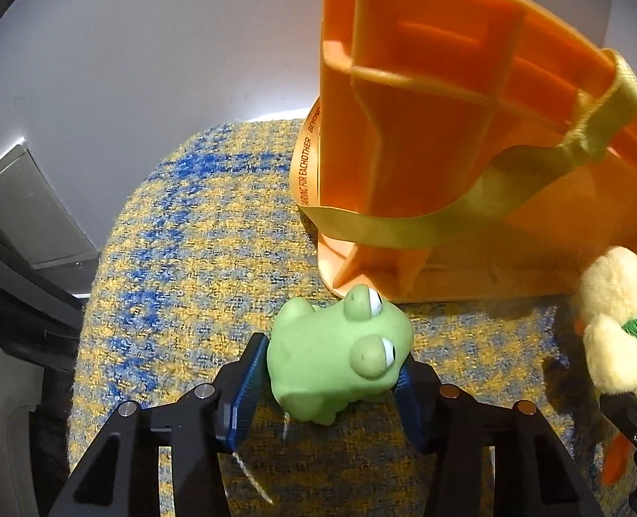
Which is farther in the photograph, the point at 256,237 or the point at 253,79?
the point at 253,79

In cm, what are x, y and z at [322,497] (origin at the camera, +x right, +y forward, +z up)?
(0.1, 7.8, -9.4)

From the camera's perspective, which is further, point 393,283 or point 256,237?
point 256,237

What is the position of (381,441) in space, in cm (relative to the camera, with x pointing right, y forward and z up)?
(2.5, 9.2, -7.5)

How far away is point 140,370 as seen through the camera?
104 millimetres

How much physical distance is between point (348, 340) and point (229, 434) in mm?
45

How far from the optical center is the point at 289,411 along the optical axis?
0.089 metres

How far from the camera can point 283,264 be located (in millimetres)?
140

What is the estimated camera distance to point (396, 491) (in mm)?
78

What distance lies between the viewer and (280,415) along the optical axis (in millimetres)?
99

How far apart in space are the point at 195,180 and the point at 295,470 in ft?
0.630

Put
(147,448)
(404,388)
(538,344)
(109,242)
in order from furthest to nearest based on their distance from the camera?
(109,242) > (538,344) > (404,388) > (147,448)

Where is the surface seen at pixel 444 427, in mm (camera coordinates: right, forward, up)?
(35, 60, -47)

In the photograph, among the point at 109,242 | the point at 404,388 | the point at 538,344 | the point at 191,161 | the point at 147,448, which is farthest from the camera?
the point at 191,161

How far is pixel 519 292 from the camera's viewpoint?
0.415 feet

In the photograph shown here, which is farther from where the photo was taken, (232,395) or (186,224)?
(186,224)

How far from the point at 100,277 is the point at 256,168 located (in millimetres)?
133

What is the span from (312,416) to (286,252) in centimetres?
8.4

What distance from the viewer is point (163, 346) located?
0.113 meters

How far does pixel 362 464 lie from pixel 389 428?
0.064 feet

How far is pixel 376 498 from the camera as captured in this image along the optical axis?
77 millimetres

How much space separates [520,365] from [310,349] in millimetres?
113

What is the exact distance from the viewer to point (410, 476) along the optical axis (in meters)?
0.082
